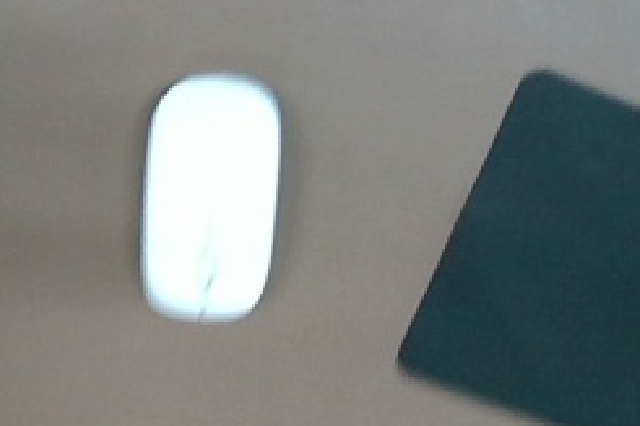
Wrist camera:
Does a 0.098 m opening suffice to grasp the mouse at x=217, y=128 across its width? True or false? true
If I'm looking through this camera, how far away is the mouse at x=217, y=128, in m? 0.457
Could you tell me how long the mouse at x=217, y=128 is in the real world, in m? 0.120
